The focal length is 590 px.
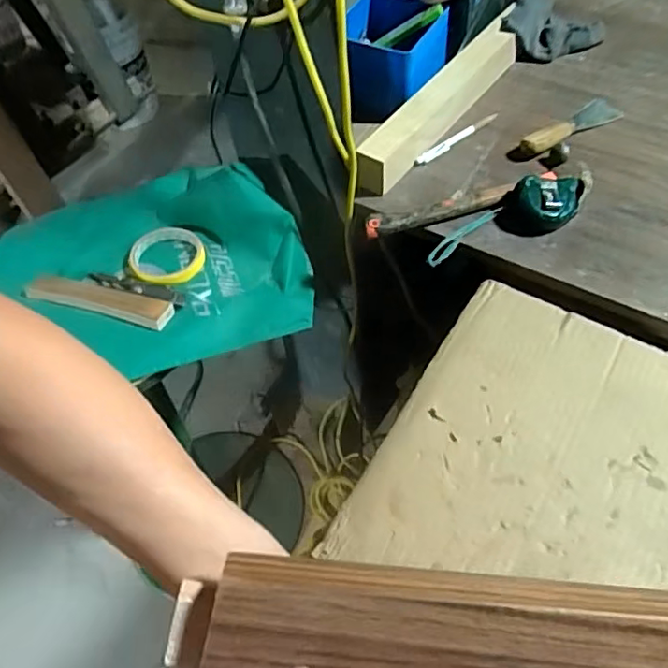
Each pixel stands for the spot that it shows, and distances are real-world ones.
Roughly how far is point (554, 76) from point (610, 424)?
0.547 m

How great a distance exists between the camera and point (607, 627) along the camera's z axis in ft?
1.028

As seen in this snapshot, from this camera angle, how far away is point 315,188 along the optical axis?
2.789ft

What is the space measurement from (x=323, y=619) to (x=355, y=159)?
20.77 inches

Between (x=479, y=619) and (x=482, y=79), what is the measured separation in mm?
708

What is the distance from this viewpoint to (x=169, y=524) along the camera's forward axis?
1.143ft

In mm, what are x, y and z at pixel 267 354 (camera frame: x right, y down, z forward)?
(-179, 54, 1585)

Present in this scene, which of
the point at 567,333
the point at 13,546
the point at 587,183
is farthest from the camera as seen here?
the point at 13,546

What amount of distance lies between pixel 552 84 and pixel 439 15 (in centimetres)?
19.8

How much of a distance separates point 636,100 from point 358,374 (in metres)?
0.673

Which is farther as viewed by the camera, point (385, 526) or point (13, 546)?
point (13, 546)

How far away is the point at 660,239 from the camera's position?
2.127 feet

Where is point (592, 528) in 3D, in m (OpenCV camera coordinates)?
(0.214, 0.161, 0.491)

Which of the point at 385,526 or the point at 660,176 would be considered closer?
the point at 385,526

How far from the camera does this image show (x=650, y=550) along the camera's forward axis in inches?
18.85

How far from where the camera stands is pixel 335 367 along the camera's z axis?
4.071ft

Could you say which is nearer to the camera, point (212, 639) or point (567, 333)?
point (212, 639)

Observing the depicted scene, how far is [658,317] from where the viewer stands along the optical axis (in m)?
0.592

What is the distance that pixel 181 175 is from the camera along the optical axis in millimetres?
771

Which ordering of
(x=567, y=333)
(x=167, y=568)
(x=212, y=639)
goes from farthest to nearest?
(x=567, y=333)
(x=167, y=568)
(x=212, y=639)

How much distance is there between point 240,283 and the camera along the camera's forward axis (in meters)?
0.733

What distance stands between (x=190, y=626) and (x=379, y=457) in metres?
0.254

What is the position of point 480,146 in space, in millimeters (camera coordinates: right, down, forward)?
(188, -241, 762)
